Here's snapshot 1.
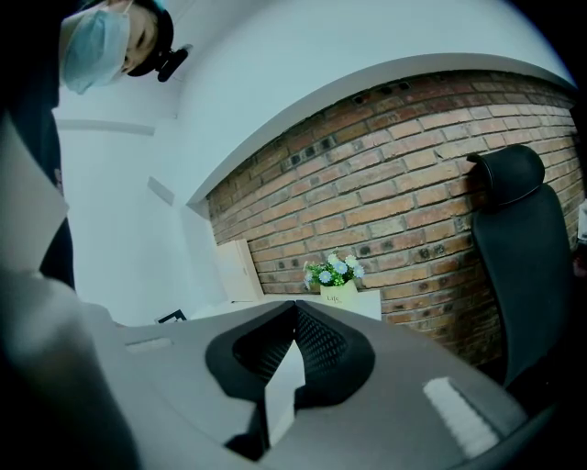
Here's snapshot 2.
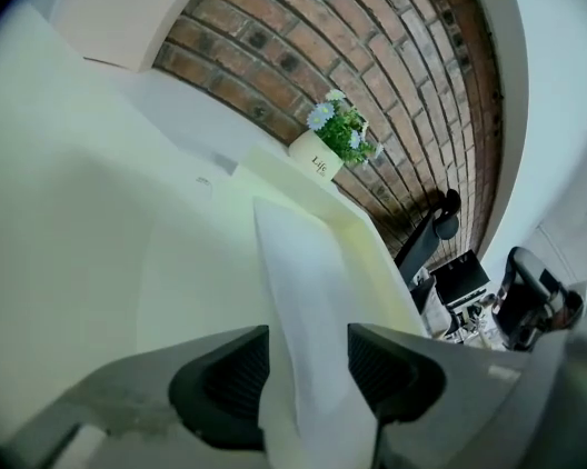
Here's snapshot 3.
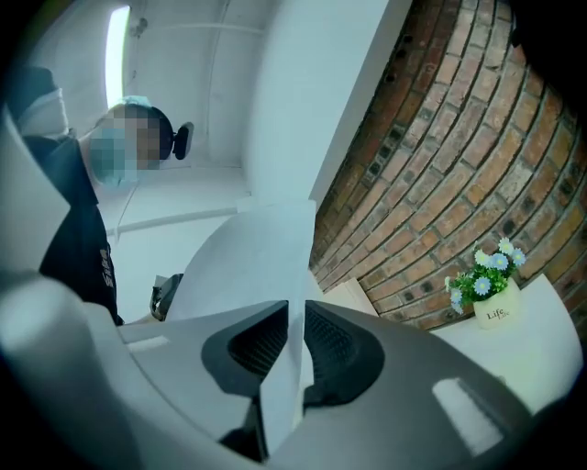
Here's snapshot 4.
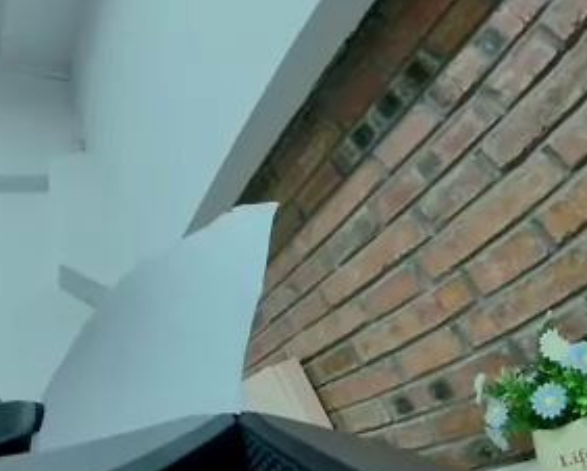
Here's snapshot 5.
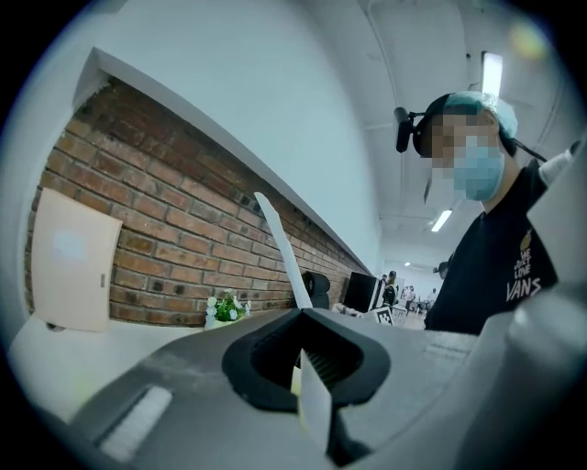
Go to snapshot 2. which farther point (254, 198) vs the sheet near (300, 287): Point (254, 198).
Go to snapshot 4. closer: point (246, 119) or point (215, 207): Point (246, 119).
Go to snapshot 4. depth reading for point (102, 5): 107 cm.
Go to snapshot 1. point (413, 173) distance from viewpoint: 33 cm.
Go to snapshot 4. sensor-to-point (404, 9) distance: 45 cm.
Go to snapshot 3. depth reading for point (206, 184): 138 cm.
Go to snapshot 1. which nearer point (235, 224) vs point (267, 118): Point (267, 118).
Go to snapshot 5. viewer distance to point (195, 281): 43 cm.
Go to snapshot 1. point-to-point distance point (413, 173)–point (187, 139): 121 cm.
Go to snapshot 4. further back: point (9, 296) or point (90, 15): Point (90, 15).
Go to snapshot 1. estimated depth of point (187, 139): 67 cm.
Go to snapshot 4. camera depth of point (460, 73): 42 cm.
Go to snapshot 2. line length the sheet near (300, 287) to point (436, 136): 62 cm.
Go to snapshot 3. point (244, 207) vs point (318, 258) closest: Point (318, 258).
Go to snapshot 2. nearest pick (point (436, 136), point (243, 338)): Point (243, 338).
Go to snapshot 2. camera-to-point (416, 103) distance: 32 cm.
